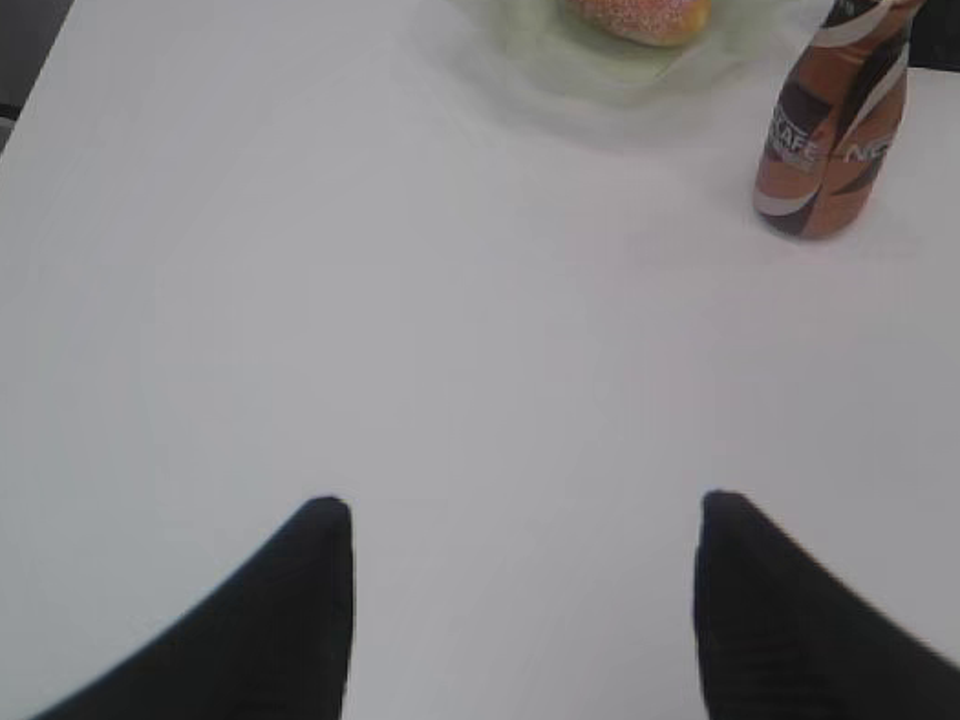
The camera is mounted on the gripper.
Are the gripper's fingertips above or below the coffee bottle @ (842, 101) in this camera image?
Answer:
Below.
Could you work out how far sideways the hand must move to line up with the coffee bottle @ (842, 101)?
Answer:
Right by 14.8 centimetres.
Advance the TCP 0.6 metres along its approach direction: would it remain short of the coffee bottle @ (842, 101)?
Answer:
No.
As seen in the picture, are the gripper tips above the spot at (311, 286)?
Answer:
No.
